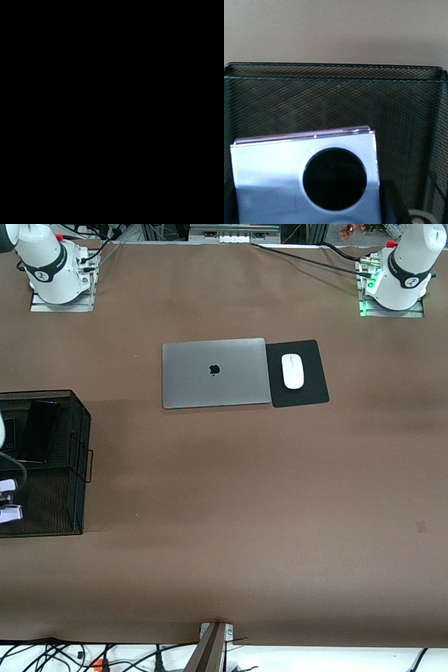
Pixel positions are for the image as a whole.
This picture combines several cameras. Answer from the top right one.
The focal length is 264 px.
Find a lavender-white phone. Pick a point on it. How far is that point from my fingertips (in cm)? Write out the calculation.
Where the fingertips would meet: at (313, 189), depth ≈ 16.4 cm
Lavender-white phone: at (305, 191), depth ≈ 13.6 cm
Ahead = object depth − fingertip depth = 13.6 − 16.4 = -2.8 cm
Right of the fingertips ≈ -0.2 cm
Down from the fingertips ≈ -0.9 cm
Straight-line distance = √(ahead² + right² + down²) = √((-2.8)² + (-0.2)² + (-0.9)²) = 2.9 cm
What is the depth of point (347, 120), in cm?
31.1
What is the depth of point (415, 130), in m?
0.32
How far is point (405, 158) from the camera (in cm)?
32.7
